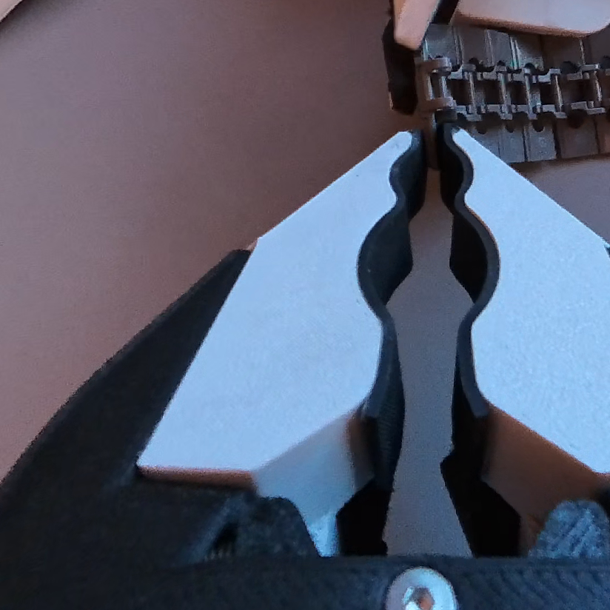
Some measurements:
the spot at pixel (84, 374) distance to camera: 0.190 m
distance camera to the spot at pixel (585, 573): 0.053 m
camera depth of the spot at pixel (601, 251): 0.087 m
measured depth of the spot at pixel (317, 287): 0.091 m
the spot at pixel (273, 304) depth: 0.090 m
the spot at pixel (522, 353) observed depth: 0.076 m
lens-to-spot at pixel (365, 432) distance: 0.075 m
